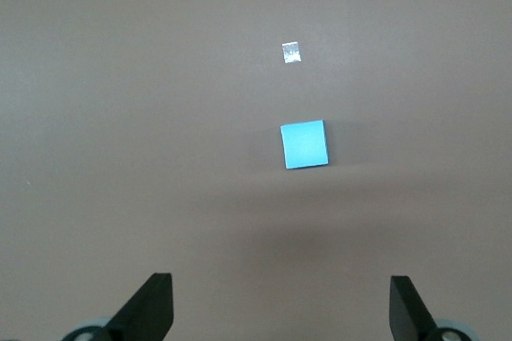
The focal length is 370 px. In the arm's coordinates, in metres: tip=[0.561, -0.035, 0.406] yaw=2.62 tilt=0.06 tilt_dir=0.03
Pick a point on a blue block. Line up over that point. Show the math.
Blue block: at (304, 139)
Going straight down, the gripper lands at: (312, 154)
Error right in the picture ≈ -0.012 m
Error up in the picture ≈ 0.022 m
Picture right, in the arm's axes = (cos(yaw), sin(yaw)) = (cos(2.62), sin(2.62)) = (-0.867, 0.498)
Picture up, in the arm's axes = (-sin(yaw), cos(yaw)) = (-0.498, -0.867)
Move = error right × picture right + error up × picture up = -0.012 × (-0.867, 0.498) + 0.022 × (-0.498, -0.867) = (-0.001, -0.025) m
Target = tip + move = (0.561, -0.035) + (-0.001, -0.025) = (0.560, -0.060) m
Distance to move = √((-0.001)² + (-0.025)²) = 0.025 m
Lined up before moving (within 0.02 m)? 0.025 ≥ 0.02, so no
